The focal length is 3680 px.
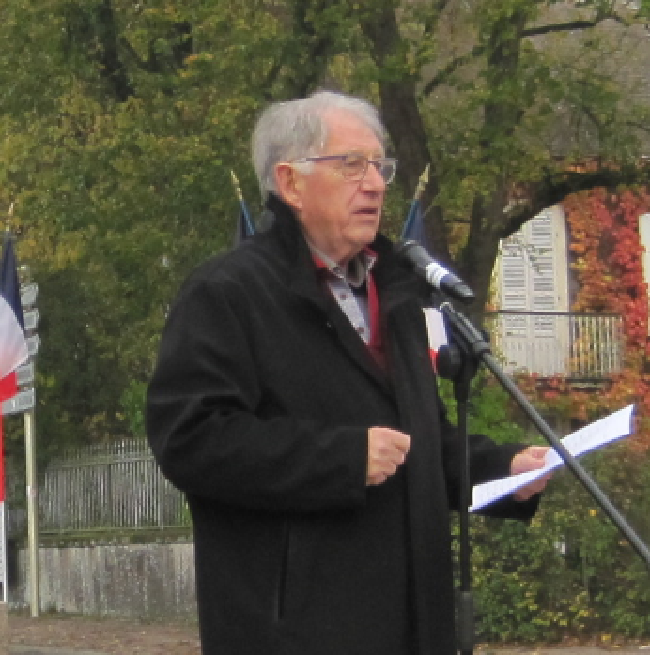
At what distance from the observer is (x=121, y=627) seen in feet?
147

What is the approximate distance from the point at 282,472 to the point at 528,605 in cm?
2937

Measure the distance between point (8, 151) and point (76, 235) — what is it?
120 centimetres

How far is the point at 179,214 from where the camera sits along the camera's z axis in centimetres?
3734

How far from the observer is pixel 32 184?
38.1 metres

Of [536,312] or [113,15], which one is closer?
[113,15]

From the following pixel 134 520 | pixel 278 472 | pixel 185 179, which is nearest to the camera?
pixel 278 472

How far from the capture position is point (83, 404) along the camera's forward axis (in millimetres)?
55523

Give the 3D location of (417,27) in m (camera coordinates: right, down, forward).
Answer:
(0.97, -3.15, 38.50)

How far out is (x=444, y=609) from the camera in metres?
7.26

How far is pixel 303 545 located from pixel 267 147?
970 mm

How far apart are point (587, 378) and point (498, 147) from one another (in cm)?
2763

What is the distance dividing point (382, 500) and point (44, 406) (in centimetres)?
4806

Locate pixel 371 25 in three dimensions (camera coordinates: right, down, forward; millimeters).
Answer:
(458, -3011, 36606)

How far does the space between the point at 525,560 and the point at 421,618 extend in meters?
29.2

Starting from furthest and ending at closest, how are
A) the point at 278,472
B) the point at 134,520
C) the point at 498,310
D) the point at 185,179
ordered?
the point at 498,310 > the point at 134,520 > the point at 185,179 > the point at 278,472

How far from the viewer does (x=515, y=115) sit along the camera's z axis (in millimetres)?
35924

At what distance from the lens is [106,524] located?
5004cm

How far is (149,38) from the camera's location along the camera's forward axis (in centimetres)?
3712

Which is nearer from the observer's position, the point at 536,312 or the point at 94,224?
the point at 94,224

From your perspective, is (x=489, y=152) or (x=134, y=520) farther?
(x=134, y=520)

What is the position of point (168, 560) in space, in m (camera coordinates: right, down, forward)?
(-1.94, 2.88, 45.54)

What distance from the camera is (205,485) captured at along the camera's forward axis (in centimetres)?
699
